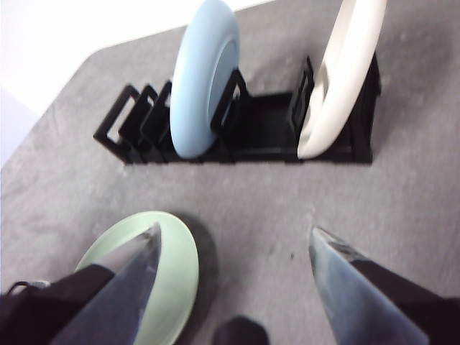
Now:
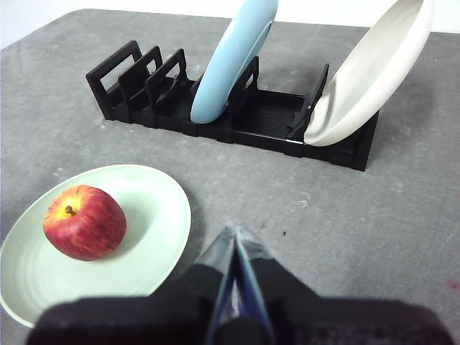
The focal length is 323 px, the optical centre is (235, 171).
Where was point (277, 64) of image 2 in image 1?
[271, 55]
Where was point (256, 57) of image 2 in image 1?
[234, 69]
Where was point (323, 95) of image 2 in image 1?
[316, 85]
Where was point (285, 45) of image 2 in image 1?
[278, 29]
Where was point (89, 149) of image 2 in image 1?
[116, 199]
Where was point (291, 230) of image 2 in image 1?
[298, 251]
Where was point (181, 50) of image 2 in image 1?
[168, 82]
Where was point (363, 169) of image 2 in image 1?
[370, 164]
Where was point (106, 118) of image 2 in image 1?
[126, 164]
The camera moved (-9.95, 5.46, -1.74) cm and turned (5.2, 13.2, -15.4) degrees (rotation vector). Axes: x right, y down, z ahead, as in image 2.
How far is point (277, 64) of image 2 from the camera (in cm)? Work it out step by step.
In image 1: (271, 55)
Lens distortion: small
Without the rotation = (271, 55) rotated by (-5.2, -13.2, 15.4) degrees = (222, 91)
Parallax in x = 222 - 277 = -55 px
Pixels from centre = 222 - 235 = -13 px
Depth = (focal length · move right - pixels from centre · move ahead) / parallax = (323 · (-9.95) - (-13) · (-1.74)) / (-55) = (-3213.85 - 22.62) / (-55) = -3236.47 / (-55) = 58.8 cm
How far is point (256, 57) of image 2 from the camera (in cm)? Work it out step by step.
In image 1: (234, 69)
Lens distortion: small
Without the rotation = (234, 69) rotated by (-5.2, -13.2, 15.4) degrees = (183, 92)
Parallax in x = 183 - 256 = -73 px
Pixels from centre = 183 - 235 = -52 px
Depth = (focal length · move right - pixels from centre · move ahead) / parallax = (323 · (-9.95) - (-52) · (-1.74)) / (-73) = (-3213.85 - 90.48) / (-73) = -3304.33 / (-73) = 45.3 cm
